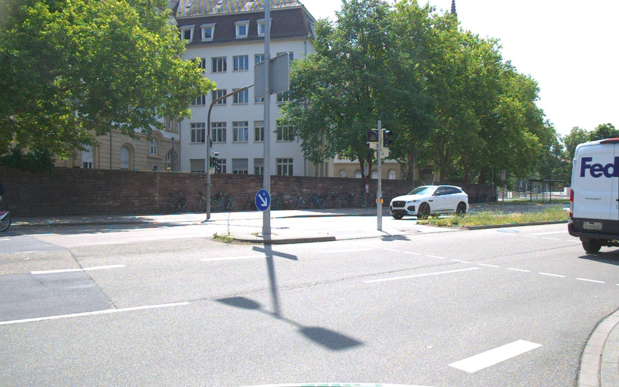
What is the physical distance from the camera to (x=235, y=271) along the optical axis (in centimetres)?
911

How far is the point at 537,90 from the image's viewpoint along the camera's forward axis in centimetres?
7537

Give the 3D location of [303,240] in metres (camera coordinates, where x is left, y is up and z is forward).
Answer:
(0.28, -1.25, 13.69)

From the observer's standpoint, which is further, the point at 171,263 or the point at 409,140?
the point at 409,140

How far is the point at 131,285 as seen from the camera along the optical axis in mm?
7701

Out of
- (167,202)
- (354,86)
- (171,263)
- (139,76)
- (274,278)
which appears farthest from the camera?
(354,86)

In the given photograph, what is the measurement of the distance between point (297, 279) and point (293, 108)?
3409 cm

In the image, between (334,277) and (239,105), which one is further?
(239,105)

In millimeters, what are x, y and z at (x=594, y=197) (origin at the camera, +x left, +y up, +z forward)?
(-6147, -160, 11426)

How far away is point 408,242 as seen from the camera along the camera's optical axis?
14.4m

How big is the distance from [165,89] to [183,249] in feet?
45.9

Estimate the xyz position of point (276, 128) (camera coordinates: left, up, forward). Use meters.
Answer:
(3.71, 5.68, 50.29)

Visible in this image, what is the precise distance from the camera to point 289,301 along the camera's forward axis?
6996mm

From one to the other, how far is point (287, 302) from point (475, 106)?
149ft

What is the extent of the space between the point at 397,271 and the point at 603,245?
19.4 ft

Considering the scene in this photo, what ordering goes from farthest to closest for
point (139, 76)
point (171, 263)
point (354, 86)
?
1. point (354, 86)
2. point (139, 76)
3. point (171, 263)

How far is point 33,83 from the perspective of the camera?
70.8 ft

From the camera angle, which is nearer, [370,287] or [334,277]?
[370,287]

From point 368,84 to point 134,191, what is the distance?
733 inches

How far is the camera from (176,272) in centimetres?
885

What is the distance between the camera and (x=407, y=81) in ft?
134

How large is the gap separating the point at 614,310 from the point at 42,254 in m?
10.1

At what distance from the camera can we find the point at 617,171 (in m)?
11.1
